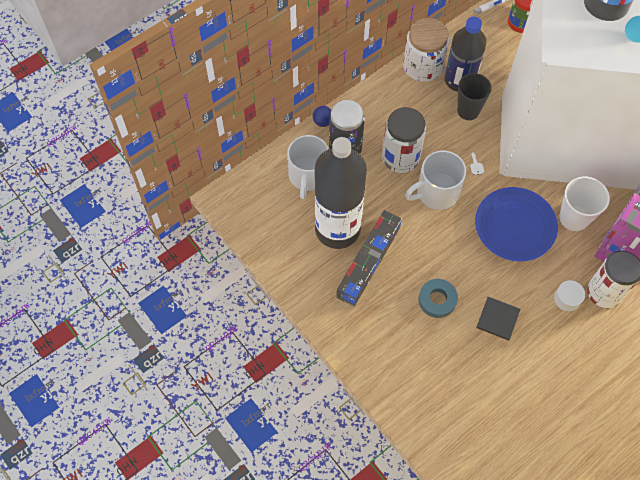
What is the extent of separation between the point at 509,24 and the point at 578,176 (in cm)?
39.4

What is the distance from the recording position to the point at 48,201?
2.51 meters

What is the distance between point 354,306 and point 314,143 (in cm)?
32.9

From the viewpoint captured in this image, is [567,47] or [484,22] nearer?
[567,47]

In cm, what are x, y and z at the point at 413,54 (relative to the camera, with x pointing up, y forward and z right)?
(37.0, 181.0, 18.7)

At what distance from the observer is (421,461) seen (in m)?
1.56

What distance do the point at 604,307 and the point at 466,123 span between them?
18.08 inches

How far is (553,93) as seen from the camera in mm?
1521

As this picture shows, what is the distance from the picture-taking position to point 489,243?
1.71m

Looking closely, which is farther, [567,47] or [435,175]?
[435,175]

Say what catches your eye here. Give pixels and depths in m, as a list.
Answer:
- jar (403, 139): 1.677 m
- mug (440, 175): 1.785 m

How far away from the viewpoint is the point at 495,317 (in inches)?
65.22

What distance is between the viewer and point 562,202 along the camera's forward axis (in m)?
1.71

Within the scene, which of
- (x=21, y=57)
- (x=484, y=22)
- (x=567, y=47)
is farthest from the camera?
(x=21, y=57)

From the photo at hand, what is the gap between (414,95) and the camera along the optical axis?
6.128 feet

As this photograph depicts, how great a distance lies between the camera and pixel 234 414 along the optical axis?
226.6cm

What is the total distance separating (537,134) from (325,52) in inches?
31.52

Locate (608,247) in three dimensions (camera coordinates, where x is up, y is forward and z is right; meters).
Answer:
(-0.014, 1.664, 0.530)
